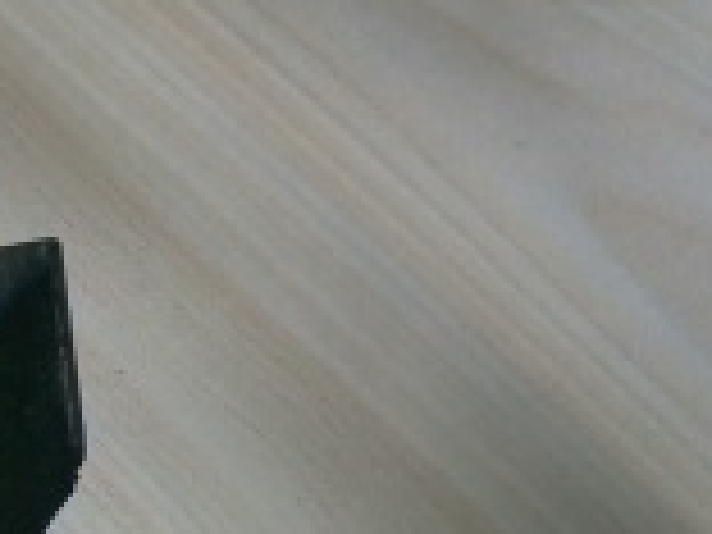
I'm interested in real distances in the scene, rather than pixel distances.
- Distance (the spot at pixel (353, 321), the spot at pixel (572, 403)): 4.0 cm
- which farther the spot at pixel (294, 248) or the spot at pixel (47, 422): the spot at pixel (294, 248)
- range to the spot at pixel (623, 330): 16.6 cm
